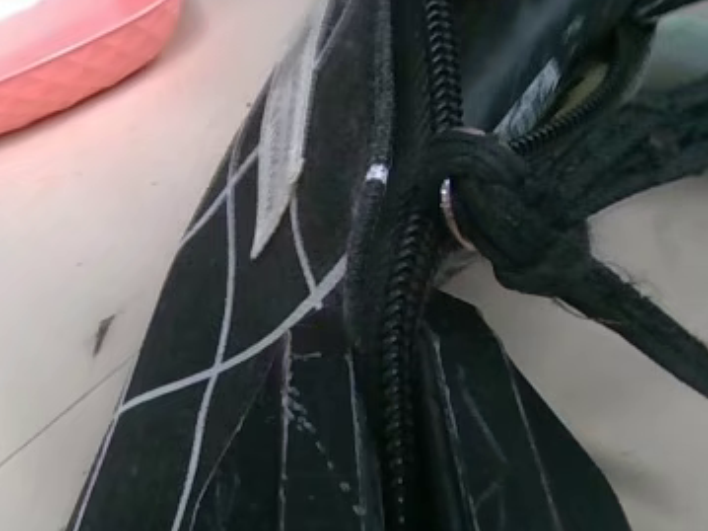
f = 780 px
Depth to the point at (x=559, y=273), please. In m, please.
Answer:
Around 0.078 meters.
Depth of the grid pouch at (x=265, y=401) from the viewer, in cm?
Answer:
Around 7.1 centimeters.
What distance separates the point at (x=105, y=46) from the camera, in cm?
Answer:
Around 30.5 centimeters.
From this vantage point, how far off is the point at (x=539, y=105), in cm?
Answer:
Around 10.3 centimeters.
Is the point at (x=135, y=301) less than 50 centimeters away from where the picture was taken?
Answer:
Yes.
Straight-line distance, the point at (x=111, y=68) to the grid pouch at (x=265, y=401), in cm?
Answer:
Around 27.8 centimeters.
